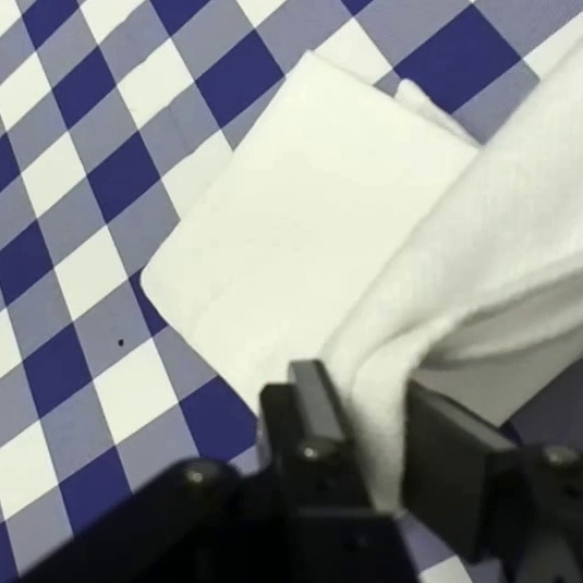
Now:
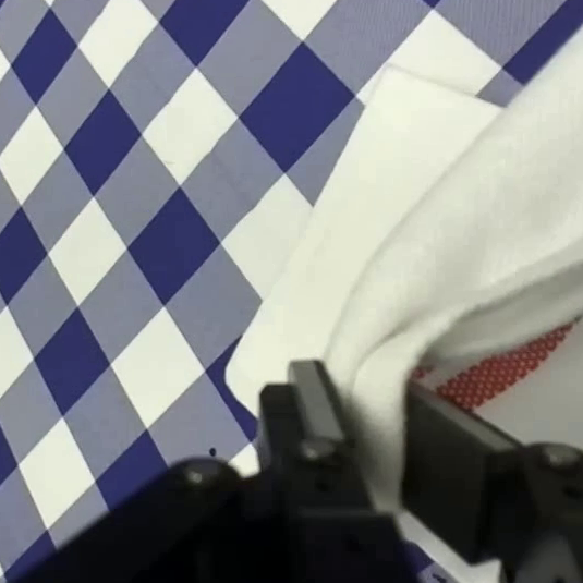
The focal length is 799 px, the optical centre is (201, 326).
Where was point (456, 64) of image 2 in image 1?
[361, 60]
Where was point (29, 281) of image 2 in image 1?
[0, 195]
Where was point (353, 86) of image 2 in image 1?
[285, 68]
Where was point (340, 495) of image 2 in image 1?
on the gripper
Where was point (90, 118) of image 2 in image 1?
[78, 67]
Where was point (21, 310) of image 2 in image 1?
out of view
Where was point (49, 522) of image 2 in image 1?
out of view
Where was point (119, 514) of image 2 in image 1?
on the gripper
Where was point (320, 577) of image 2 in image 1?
on the gripper
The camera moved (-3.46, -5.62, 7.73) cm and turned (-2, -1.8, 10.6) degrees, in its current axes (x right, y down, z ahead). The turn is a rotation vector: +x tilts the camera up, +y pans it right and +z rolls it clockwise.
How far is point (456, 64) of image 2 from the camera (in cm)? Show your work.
In image 1: (361, 60)
Lens distortion: small
Without the rotation = (361, 60) rotated by (2, 1.8, -10.6) degrees = (334, -1)
Parallax in x = 334 - 456 = -122 px
Pixels from centre = 334 - 201 = 133 px
Depth = (focal length * move right - pixels from centre * move ahead) / parallax = (799 * (-3.46) - 133 * 7.73) / (-122) = (-2764.54 - 1028.09) / (-122) = -3792.63 / (-122) = 31.1 cm
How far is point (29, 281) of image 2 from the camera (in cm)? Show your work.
In image 1: (0, 195)
Lens distortion: small
Without the rotation = (0, 195) rotated by (2, 1.8, -10.6) degrees = (2, 204)
Parallax in y = 204 - 281 = -77 px
Pixels from centre = 204 - 326 = -122 px
Depth = (focal length * move down - pixels from centre * move ahead) / parallax = (799 * (-5.62) - (-122) * 7.73) / (-77) = (-4490.38 - (-943.06)) / (-77) = -3547.32 / (-77) = 46.1 cm
